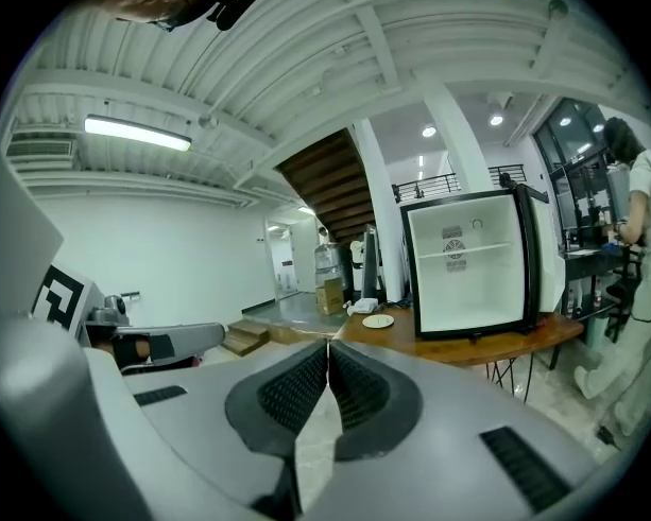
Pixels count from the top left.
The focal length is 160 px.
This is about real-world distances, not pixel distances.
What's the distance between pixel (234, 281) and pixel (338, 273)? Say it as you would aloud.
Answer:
Two hundred seventy-five centimetres
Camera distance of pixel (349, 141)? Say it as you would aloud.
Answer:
Two hundred forty-four centimetres
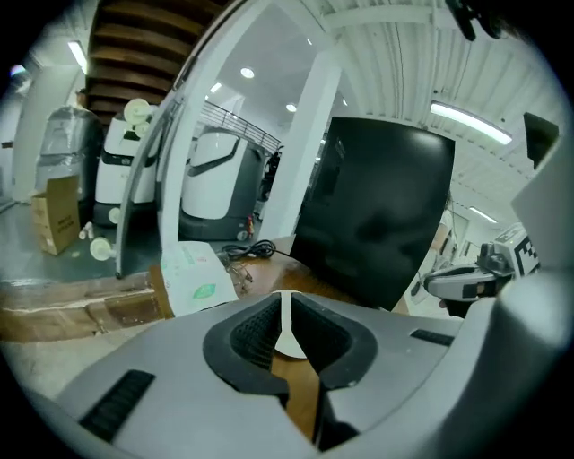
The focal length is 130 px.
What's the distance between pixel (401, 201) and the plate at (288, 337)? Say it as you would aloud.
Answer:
Forty-two centimetres
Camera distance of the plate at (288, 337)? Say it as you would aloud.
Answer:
Twenty-two centimetres
